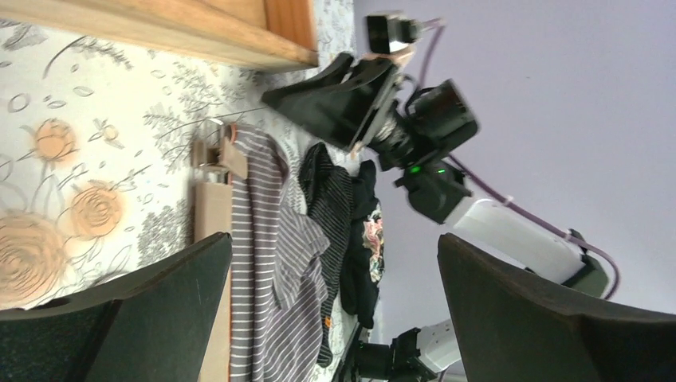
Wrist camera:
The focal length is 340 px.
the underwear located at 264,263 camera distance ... 29.4cm
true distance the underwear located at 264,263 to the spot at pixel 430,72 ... 70.3cm
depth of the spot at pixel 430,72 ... 82.8cm
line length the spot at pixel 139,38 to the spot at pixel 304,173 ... 27.3cm
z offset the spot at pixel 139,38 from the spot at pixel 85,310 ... 12.4cm
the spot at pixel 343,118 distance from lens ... 33.7cm
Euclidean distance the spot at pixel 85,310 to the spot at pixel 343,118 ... 29.3cm
